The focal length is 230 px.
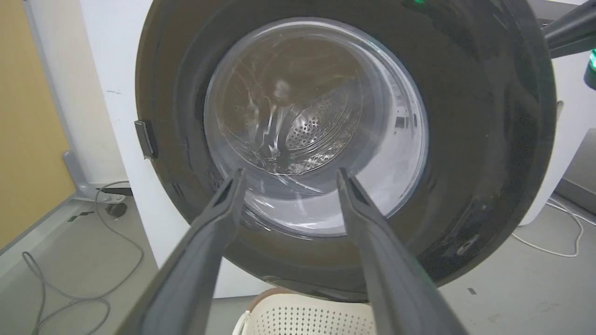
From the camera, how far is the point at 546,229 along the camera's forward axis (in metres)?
0.85

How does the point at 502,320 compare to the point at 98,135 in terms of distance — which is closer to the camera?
the point at 502,320

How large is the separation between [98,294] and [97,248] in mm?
208

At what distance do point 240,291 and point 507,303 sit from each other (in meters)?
0.74

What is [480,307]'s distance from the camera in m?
0.59

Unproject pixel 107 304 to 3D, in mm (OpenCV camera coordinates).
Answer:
(-502, 384, 582)

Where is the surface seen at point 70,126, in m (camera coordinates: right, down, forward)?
(-0.872, -0.137, 0.850)

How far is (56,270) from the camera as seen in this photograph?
66.7 centimetres

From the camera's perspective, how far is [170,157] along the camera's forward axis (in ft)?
1.19

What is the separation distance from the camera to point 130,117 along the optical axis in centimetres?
35.8

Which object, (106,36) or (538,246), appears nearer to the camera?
(106,36)

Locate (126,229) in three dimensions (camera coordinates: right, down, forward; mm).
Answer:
(-634, 254, 841)

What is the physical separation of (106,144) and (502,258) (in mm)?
1535

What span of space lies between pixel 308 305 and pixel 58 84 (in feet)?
3.60

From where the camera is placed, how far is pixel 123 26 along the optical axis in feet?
1.01

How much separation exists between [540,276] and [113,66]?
3.982ft

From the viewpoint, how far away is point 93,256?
0.72m

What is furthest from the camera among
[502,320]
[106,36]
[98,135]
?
[98,135]

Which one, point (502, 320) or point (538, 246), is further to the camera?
point (538, 246)

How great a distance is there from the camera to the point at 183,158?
361 mm

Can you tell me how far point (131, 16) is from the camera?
304 mm

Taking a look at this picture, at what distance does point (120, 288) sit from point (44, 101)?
0.70m

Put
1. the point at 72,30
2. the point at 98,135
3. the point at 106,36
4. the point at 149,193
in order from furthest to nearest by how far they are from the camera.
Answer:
1. the point at 98,135
2. the point at 72,30
3. the point at 149,193
4. the point at 106,36
